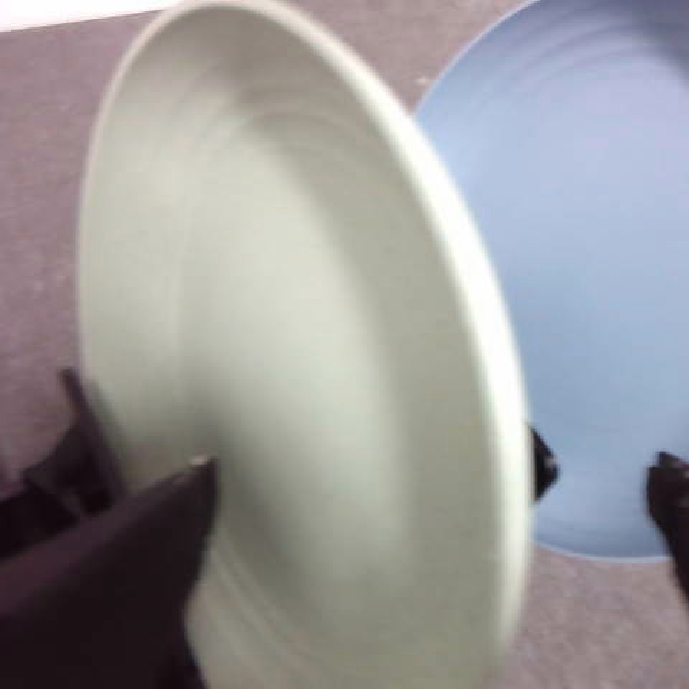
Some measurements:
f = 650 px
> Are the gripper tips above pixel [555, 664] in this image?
yes
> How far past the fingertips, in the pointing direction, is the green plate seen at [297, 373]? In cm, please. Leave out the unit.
6.2
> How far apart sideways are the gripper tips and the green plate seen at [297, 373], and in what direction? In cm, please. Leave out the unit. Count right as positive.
-4.0
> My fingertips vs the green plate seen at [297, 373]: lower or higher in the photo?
lower
